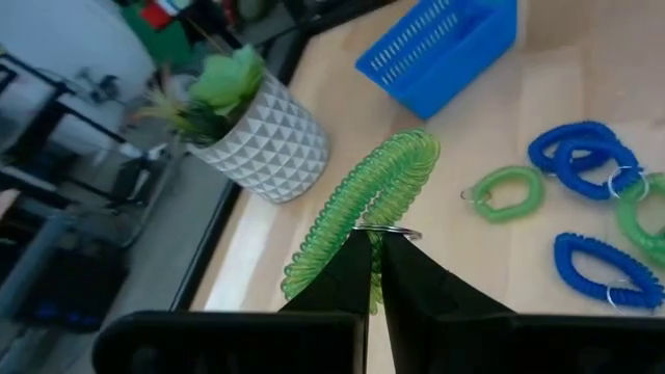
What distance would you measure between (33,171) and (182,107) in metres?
3.163

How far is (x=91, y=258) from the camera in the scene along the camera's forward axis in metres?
2.314

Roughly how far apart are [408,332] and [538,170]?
0.263 meters

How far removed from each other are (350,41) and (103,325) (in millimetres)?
2601

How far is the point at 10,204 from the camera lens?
83.75 inches

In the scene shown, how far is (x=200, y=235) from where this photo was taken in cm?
213.5

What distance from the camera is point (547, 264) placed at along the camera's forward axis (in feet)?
0.781

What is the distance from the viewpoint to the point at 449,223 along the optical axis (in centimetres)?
29.8

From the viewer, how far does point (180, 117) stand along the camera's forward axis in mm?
364

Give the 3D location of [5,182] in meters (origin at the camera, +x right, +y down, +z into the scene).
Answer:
(-2.266, -0.056, 2.292)

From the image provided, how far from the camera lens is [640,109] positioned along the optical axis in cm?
25.4

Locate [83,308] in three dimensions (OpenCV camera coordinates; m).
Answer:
(-1.672, 0.781, 2.211)

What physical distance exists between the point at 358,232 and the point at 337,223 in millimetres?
12

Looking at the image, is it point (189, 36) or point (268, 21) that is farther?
point (189, 36)

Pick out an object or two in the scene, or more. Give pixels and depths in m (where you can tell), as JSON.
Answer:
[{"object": "light green spring keychain", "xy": [366, 197], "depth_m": 0.113}, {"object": "small metal ring", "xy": [391, 229]}]

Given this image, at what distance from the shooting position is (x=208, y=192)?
237.3 centimetres

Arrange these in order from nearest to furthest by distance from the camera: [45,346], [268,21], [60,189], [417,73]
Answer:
[417,73]
[45,346]
[60,189]
[268,21]

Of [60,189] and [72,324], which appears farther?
[60,189]
